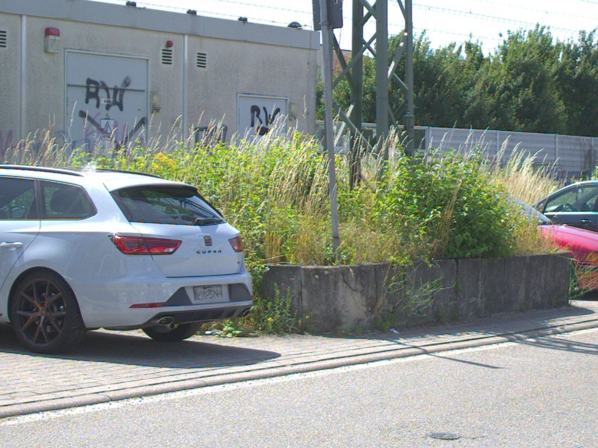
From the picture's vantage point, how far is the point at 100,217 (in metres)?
12.3

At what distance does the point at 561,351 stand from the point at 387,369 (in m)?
2.53

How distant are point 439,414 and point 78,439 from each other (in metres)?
2.57

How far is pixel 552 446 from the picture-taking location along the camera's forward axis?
9.44 meters

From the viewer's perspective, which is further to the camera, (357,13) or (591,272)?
(591,272)

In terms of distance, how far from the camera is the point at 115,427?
382 inches

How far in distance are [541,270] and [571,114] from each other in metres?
58.6

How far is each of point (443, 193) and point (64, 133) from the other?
6.19 metres

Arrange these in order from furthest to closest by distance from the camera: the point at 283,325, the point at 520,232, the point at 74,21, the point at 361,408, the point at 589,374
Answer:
the point at 74,21 → the point at 520,232 → the point at 283,325 → the point at 589,374 → the point at 361,408

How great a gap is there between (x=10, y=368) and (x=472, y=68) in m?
59.7

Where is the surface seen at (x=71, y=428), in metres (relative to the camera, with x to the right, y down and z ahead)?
(-1.36, 1.21, 9.68)

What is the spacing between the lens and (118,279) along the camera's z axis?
1220 cm

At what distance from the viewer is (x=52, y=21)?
66.3 ft

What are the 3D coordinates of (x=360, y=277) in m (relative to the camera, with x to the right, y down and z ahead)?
(0.55, 0.47, 14.43)

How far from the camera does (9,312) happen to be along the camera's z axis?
1276 centimetres

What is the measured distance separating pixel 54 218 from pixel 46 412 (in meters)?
3.17

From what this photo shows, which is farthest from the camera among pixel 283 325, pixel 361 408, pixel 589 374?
pixel 283 325

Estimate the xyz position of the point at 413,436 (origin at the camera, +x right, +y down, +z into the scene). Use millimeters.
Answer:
(682, 1259, 9649)

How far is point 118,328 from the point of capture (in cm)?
1221

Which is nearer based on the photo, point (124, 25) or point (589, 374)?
point (589, 374)

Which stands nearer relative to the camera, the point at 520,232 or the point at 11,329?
the point at 11,329

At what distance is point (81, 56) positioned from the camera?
67.7 ft

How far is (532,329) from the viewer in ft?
52.9
